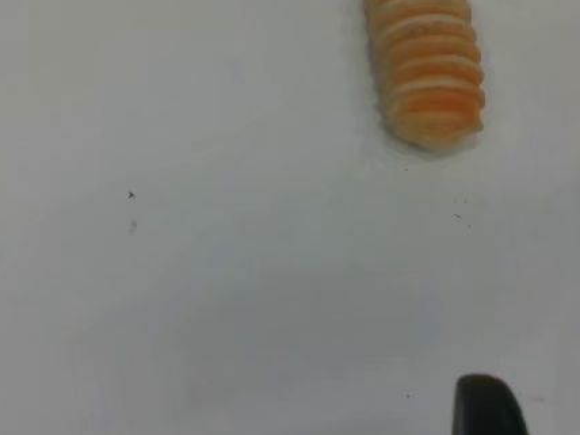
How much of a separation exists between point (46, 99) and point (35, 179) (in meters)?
0.059

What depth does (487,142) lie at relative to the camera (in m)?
0.478

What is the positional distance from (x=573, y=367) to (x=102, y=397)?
0.755ft

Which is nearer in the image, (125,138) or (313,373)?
(313,373)

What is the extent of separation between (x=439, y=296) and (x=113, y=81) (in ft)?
0.794

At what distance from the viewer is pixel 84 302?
1.432 ft

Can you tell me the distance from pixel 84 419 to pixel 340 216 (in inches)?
6.65

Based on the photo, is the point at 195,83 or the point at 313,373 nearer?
the point at 313,373

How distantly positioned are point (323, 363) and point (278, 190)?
0.110m

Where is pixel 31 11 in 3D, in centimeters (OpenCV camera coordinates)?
(-16.7, -13.4, 55.7)

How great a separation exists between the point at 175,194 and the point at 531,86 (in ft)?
0.730

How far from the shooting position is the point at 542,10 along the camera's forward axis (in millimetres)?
534

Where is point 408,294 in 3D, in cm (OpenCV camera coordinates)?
(6.2, 4.0, 42.8)

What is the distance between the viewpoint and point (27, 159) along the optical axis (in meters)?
0.491

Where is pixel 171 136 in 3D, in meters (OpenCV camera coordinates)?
(-0.069, -0.048, 0.494)

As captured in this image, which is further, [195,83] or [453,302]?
[195,83]

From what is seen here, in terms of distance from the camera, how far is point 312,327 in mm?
420

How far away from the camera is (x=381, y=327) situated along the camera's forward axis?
16.46 inches

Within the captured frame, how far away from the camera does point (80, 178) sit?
1.579ft

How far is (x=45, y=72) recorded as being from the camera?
527mm

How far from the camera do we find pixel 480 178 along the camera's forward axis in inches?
18.31
